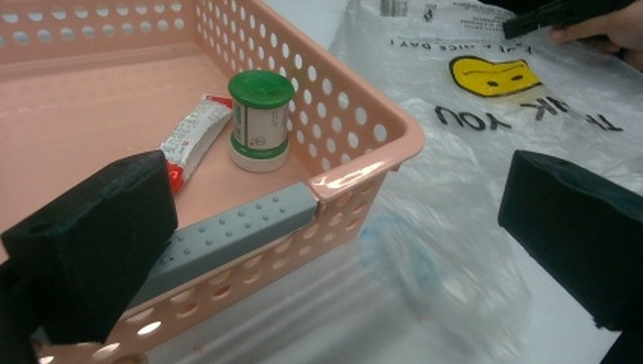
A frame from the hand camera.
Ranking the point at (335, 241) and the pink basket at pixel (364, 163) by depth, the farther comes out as the point at (335, 241).
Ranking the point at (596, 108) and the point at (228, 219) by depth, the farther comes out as the point at (596, 108).
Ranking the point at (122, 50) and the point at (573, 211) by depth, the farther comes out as the point at (122, 50).
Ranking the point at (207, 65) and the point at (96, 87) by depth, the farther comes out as the point at (207, 65).
